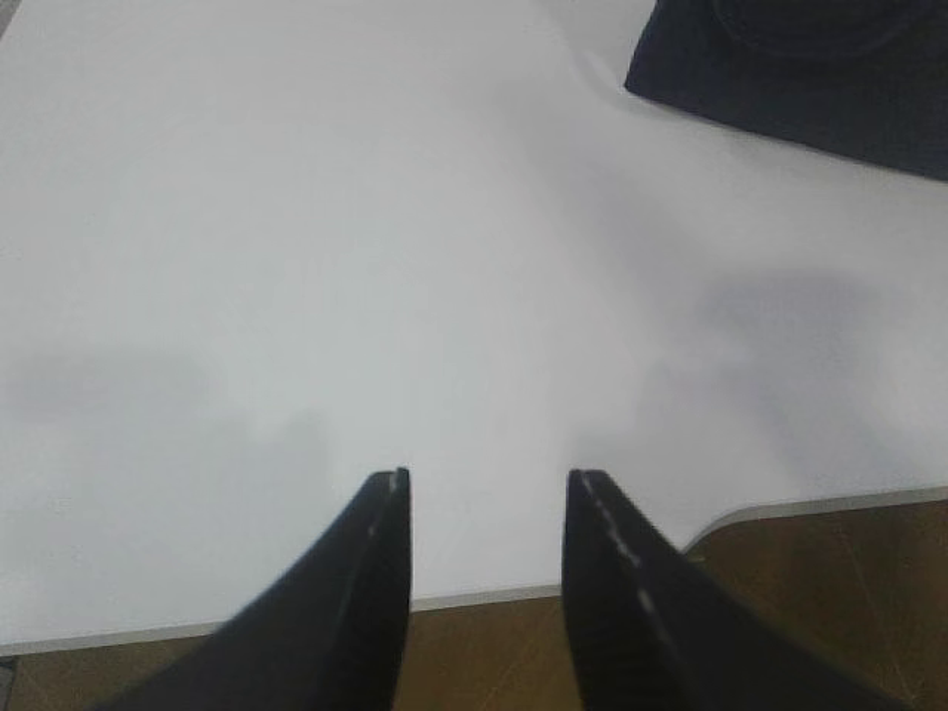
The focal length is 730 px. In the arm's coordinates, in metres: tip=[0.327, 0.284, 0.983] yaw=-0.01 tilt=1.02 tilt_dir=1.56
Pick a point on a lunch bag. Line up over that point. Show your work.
Lunch bag: at (802, 73)
Going straight down, the gripper lands: below the picture
Offset right in the picture ≈ 0.184 m
Offset up in the picture ≈ 0.333 m
Picture right, in the arm's axes = (cos(yaw), sin(yaw)) = (cos(-0.01), sin(-0.01)) = (1.000, -0.010)
Picture up, in the arm's axes = (-sin(yaw), cos(yaw)) = (0.010, 1.000)
Move = offset right * picture right + offset up * picture up = 0.184 * (1.000, -0.010) + 0.333 * (0.010, 1.000) = (0.187, 0.331) m
Target = tip + move = (0.327, 0.284) + (0.187, 0.331) = (0.514, 0.615) m
Distance to move = sqrt(0.187^2 + 0.331^2) = 0.380 m
Lined up before moving (within 0.02 m)? 0.380 >= 0.02, so no
